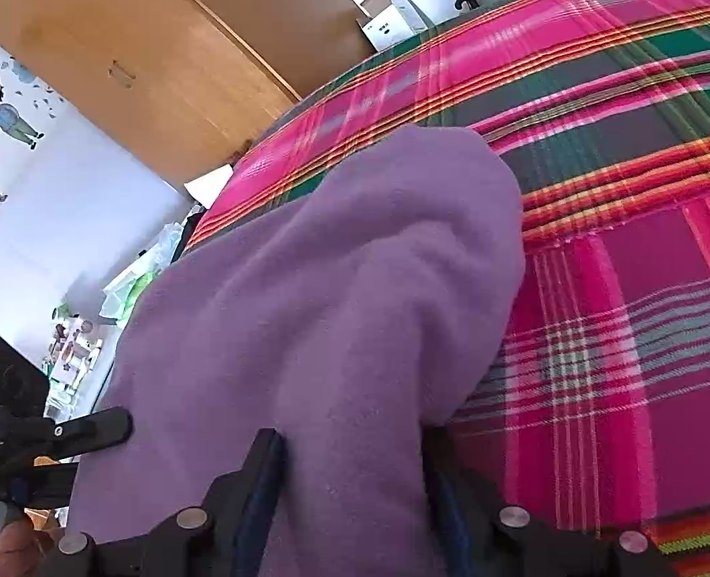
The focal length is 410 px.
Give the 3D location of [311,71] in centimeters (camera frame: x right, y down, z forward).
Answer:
(-11.8, -60.5, 102.7)

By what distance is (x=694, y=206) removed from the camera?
10.9cm

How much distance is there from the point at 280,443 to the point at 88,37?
4.557ft

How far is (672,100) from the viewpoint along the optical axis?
0.137 m

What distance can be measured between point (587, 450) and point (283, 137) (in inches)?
16.86

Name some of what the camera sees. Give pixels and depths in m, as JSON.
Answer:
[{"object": "wooden wardrobe", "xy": [124, 15], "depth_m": 0.811}, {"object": "plaid blanket", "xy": [693, 297], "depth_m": 0.096}]

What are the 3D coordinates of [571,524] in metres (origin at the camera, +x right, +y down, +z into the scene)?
(0.058, 0.061, 0.085)

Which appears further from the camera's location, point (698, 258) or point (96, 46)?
point (96, 46)

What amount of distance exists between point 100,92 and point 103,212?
0.467 meters

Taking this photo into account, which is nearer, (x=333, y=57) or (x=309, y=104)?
(x=309, y=104)

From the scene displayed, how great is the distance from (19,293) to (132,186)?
24.07 inches

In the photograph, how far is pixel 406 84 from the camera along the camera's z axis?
318 mm

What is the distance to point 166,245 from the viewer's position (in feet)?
3.077

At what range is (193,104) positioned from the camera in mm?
1084

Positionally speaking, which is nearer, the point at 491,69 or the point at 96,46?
the point at 491,69

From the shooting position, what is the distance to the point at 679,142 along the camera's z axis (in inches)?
4.93

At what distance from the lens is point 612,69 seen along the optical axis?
0.573 feet

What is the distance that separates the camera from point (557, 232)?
144mm
